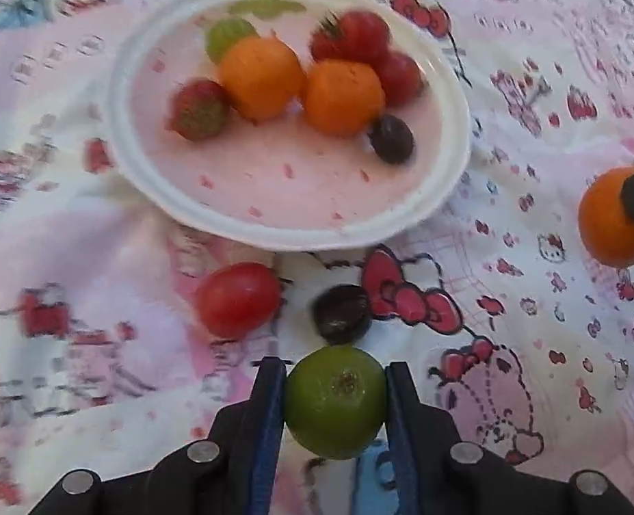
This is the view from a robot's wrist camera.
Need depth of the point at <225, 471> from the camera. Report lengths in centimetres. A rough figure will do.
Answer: 7
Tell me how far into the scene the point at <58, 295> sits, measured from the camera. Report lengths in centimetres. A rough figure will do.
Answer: 15
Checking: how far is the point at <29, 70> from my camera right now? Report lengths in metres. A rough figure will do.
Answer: 0.19
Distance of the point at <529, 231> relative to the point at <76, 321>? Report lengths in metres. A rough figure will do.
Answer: 0.23
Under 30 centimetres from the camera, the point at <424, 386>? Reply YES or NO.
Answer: YES
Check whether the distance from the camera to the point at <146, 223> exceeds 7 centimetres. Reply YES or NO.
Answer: YES
